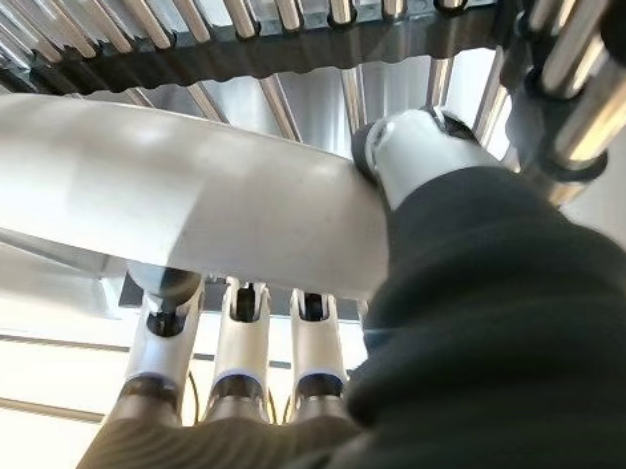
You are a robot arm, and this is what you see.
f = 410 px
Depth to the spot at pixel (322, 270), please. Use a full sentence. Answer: The z-distance from the camera to the spot at pixel (322, 270) is 9.6 centimeters.
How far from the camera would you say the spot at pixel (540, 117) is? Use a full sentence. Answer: The camera is separated from the spot at pixel (540, 117) by 9.3 centimeters.
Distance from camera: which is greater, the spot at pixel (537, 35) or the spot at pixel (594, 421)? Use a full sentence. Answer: Seen from the camera, of the spot at pixel (537, 35) and the spot at pixel (594, 421) the further one is the spot at pixel (537, 35).
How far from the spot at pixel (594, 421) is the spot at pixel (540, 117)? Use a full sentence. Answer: The actual distance between the spot at pixel (540, 117) and the spot at pixel (594, 421) is close to 7.0 centimeters.
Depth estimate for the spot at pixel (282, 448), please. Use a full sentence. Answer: The scene depth at the spot at pixel (282, 448) is 6.6 centimeters.
